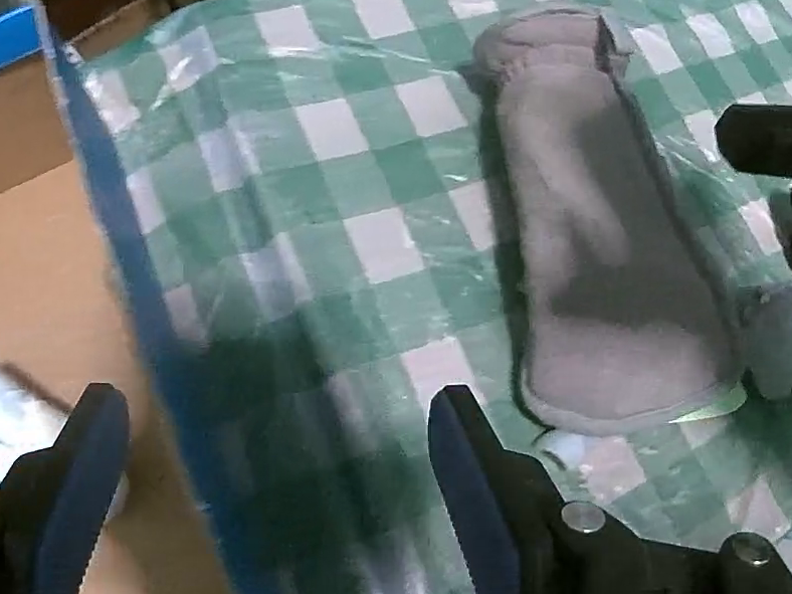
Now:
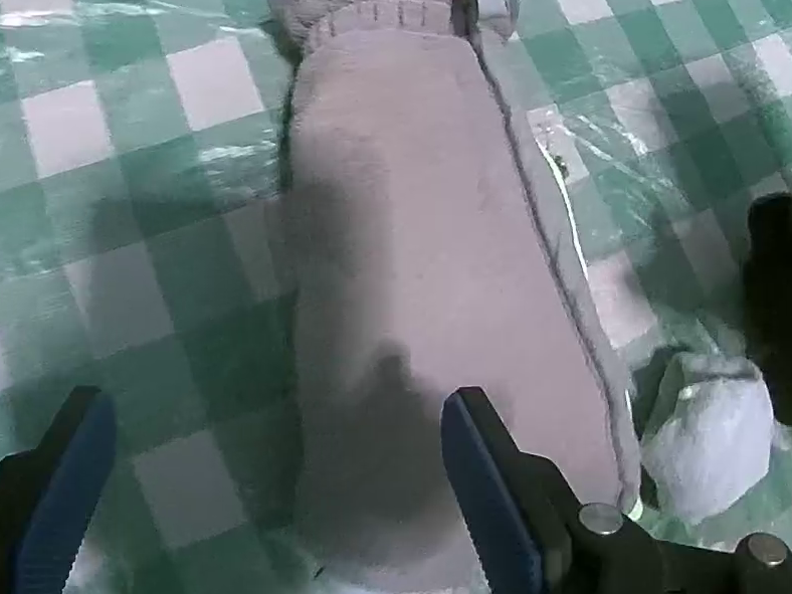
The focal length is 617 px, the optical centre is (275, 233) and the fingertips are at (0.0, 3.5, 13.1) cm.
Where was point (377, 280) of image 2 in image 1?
[578, 225]
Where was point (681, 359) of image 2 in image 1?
[757, 289]
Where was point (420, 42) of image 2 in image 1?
[581, 74]
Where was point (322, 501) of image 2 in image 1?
[550, 373]
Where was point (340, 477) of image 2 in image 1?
[565, 357]
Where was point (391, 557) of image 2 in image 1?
[605, 409]
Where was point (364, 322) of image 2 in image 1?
[573, 252]
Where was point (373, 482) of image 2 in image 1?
[588, 350]
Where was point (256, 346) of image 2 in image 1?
[480, 279]
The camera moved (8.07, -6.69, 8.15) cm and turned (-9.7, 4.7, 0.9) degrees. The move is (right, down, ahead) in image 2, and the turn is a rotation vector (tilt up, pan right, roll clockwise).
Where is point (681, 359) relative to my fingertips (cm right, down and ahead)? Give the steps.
Match in image 1: (757, 289)
Lens distortion: large, but it mostly cancels out here
Corrected for the turn = (757, 289) rotated by (9.7, -4.7, -0.9) degrees = (680, 177)
Disparity in y = 177 - 359 = -182 px
Pixels from centre = 177 - 233 = -56 px
Depth = (focal length * move down - pixels from centre * move ahead) / disparity = (617 * (-6.69) - (-56) * 8.15) / (-182) = (-4127.73 - (-456.4)) / (-182) = -3671.33 / (-182) = 20.2 cm
Right of the camera: about 16.1 cm
Down from the camera: about 5.0 cm
Offset = (right, down, depth) - fingertips = (16.1, 5.0, 20.2) - (0.0, 3.5, 13.1) = (16.1, 1.5, 7.1) cm
Would the fingertips close on that exact spot? no
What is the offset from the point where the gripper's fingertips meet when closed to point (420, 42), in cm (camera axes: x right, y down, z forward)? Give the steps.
Match in image 1: (581, 74)
Lens distortion: too large to triangulate
Estimated depth: about 18.3 cm
Right of the camera: about 4.6 cm
Down from the camera: about -6.0 cm
Offset = (right, down, depth) - fingertips = (4.6, -6.0, 18.3) - (0.0, 3.5, 13.1) = (4.6, -9.5, 5.2) cm
Would the fingertips close on that exact spot? no
